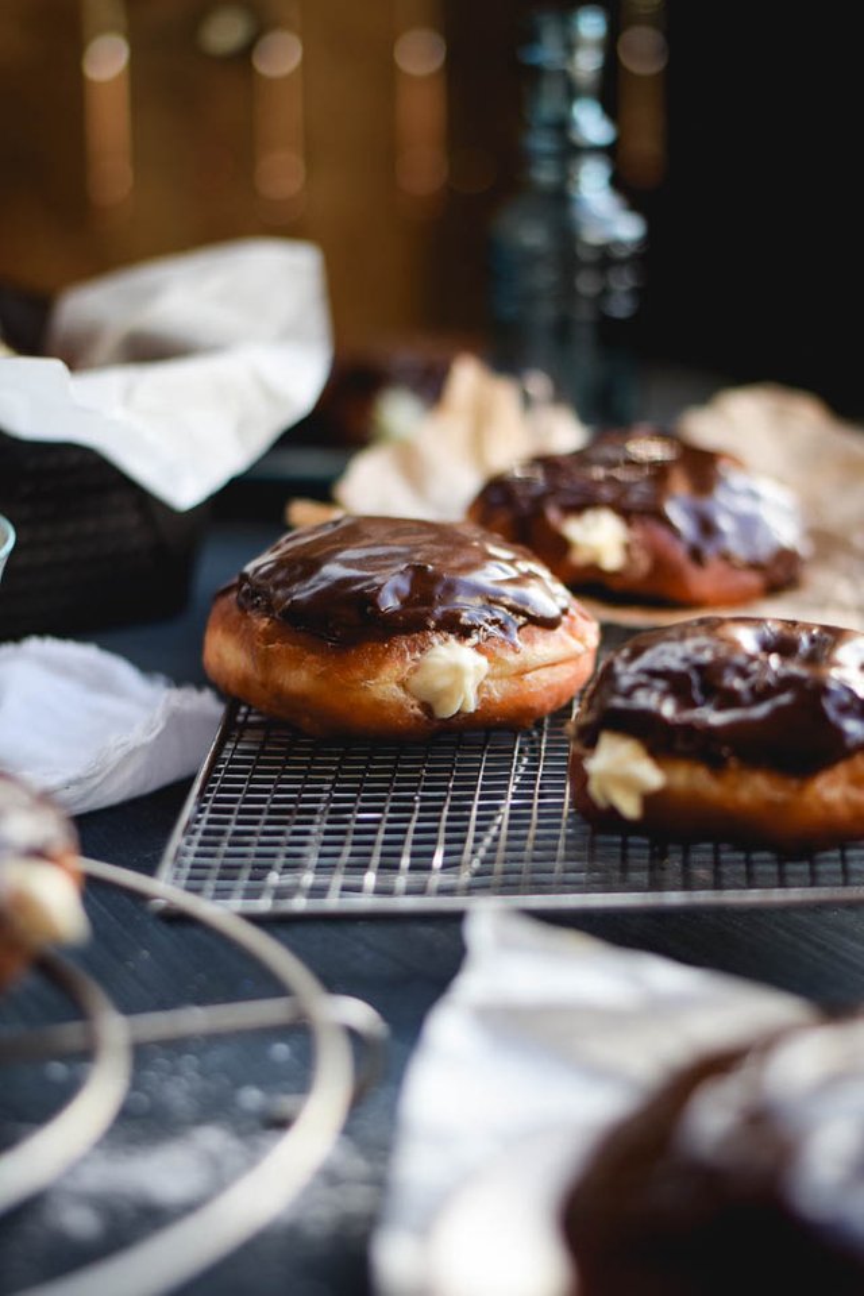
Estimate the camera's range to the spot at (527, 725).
approximately 61.4 centimetres
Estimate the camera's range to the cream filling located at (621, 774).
approximately 53.2 centimetres
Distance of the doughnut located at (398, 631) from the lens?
approximately 59.5 centimetres
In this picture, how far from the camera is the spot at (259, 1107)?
approximately 47.1 centimetres
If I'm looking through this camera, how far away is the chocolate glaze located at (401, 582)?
approximately 60.0 centimetres
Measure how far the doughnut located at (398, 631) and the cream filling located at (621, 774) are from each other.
approximately 8.8 centimetres
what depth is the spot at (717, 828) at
approximately 53.5 centimetres
